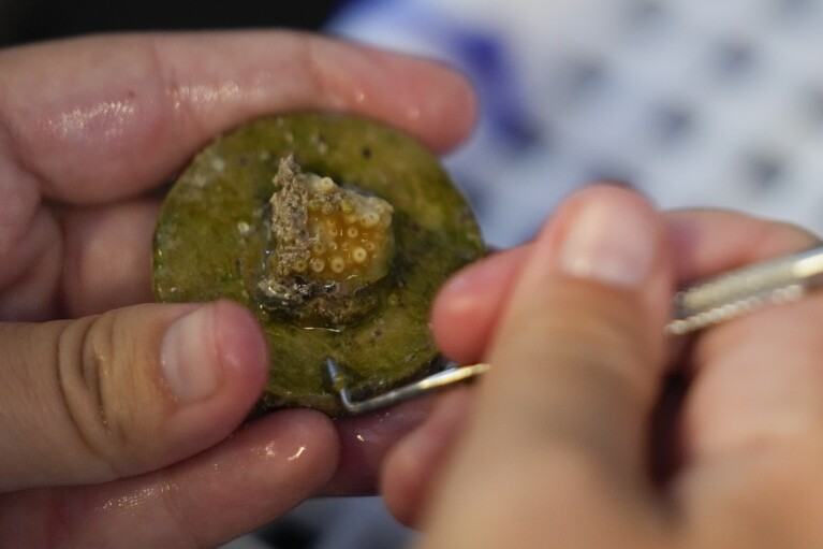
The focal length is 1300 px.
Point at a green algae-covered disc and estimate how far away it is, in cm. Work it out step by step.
Pixel: (247, 245)
Edge pixels: (176, 184), (430, 303)
Span in the image = √((430 − 176)² + (303 − 184)²) = 280 px
Physical span ≈ 4.4 cm
Distance = focal length × physical span / span in the image = 1300 × 4.4 / 280 = 20.4 cm
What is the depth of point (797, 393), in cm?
14.7
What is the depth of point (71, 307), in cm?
21.7
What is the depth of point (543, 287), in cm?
15.0
